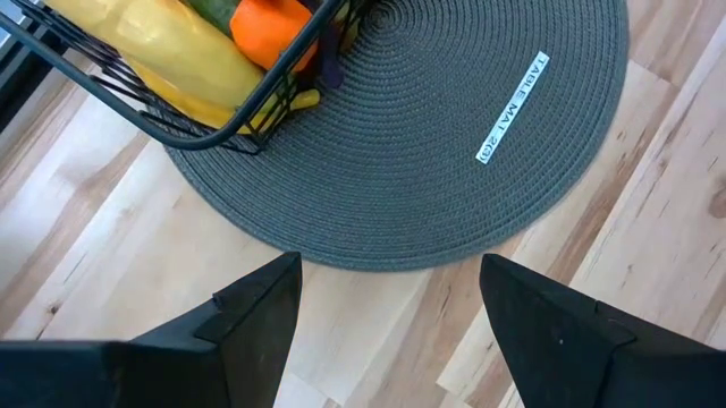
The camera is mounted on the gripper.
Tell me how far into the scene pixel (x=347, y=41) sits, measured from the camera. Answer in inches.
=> Approximately 10.3 inches.
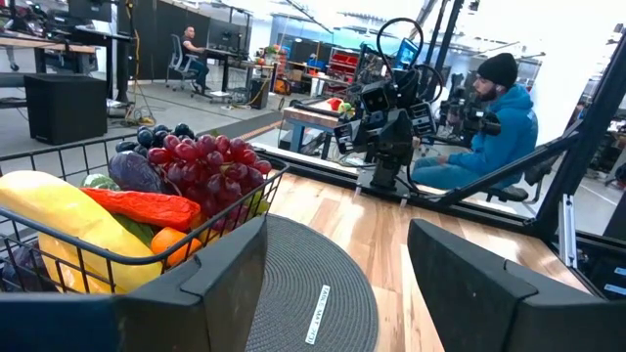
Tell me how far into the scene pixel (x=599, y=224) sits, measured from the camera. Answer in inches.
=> Approximately 117.8 inches.
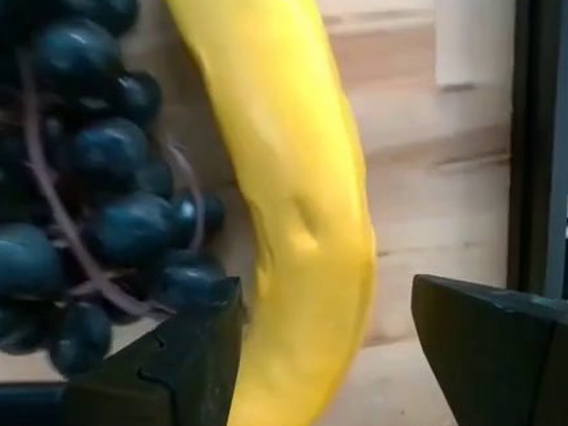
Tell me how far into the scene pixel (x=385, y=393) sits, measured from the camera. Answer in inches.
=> Approximately 6.4 inches.
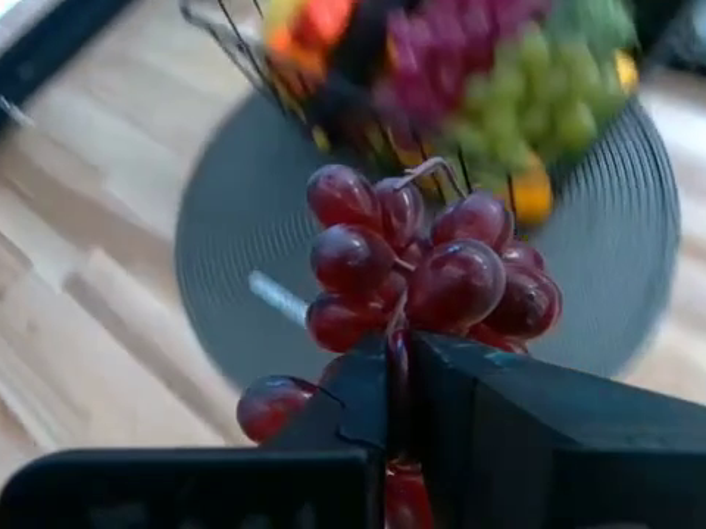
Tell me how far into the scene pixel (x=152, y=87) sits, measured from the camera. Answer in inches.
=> Approximately 18.9 inches.
